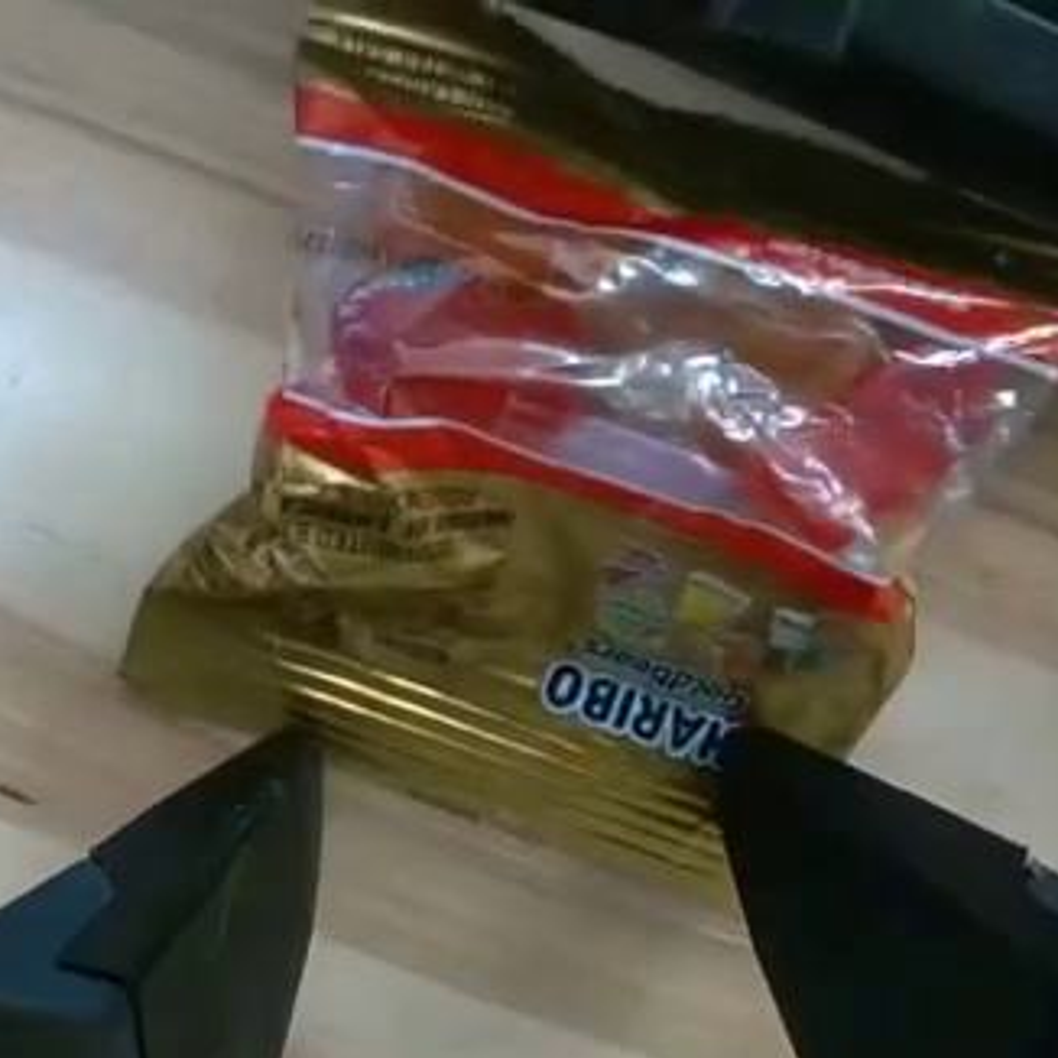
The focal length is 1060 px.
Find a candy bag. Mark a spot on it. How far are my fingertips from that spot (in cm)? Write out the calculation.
Where the fingertips would meet: pixel (543, 777), depth ≈ 11.0 cm
Candy bag: pixel (618, 455), depth ≈ 8.9 cm
Ahead = object depth − fingertip depth = 8.9 − 11.0 = -2.1 cm
Right of the fingertips ≈ 0.5 cm
Down from the fingertips ≈ -3.1 cm
Total distance = √(ahead² + right² + down²) = √((-2.1)² + 0.5² + (-3.1)²) = 3.8 cm
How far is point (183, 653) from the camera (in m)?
0.10
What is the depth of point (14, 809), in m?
0.10
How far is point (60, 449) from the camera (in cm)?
9.3
